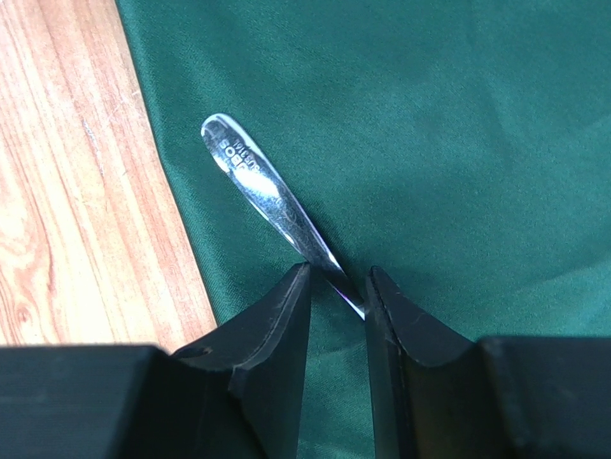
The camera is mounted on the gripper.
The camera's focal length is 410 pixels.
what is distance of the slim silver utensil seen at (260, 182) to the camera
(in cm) The camera is 14 cm from the slim silver utensil seen at (260, 182).
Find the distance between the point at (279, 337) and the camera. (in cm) Depth: 9 cm.
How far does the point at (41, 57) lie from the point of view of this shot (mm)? Maybe 138 mm.
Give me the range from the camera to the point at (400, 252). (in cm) 15 cm or so.
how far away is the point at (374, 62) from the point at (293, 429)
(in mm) 119 mm or so.
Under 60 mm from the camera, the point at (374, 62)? no
